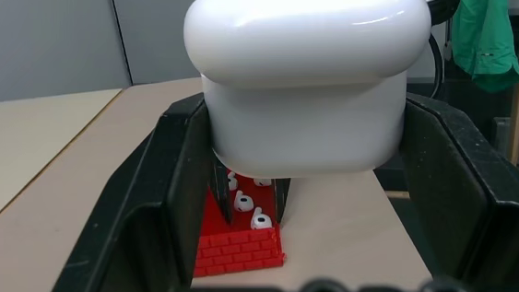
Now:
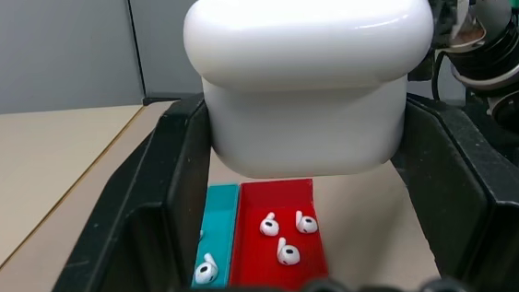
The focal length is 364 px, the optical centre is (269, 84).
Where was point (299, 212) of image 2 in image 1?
hidden
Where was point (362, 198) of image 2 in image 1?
hidden
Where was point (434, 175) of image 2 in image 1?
on the gripper
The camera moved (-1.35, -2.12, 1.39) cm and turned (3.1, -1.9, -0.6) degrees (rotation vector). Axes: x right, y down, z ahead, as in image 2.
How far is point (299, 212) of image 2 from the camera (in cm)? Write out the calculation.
Same point in image 1: hidden, so can't triangulate
Estimated depth ≈ 34.6 cm
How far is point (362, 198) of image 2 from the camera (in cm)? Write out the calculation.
Same point in image 1: hidden, so can't triangulate
Estimated depth ≈ 35.8 cm
